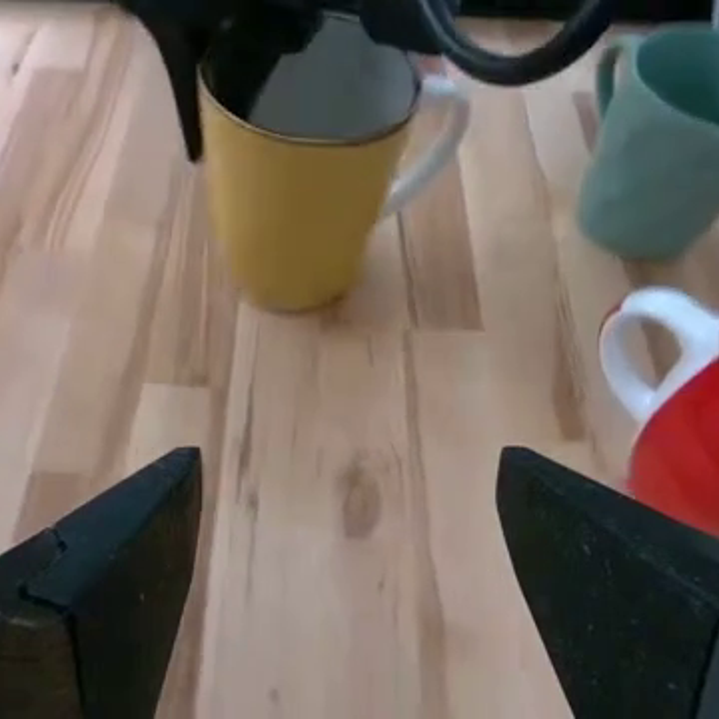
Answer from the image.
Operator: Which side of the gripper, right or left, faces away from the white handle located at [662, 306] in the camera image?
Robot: left
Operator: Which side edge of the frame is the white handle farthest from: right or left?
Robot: left
